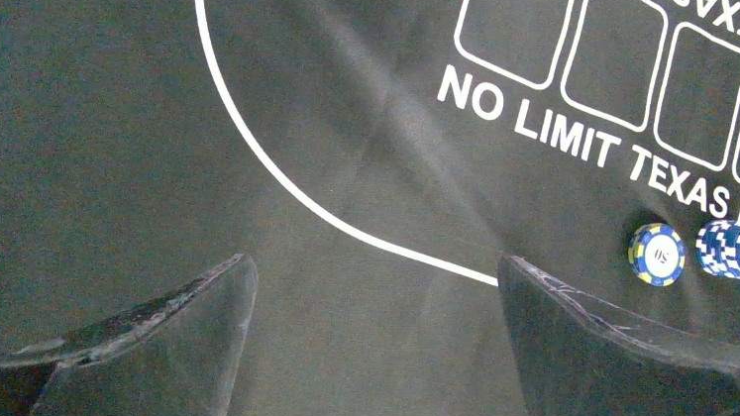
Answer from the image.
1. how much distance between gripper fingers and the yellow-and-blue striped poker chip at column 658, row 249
9.0in.
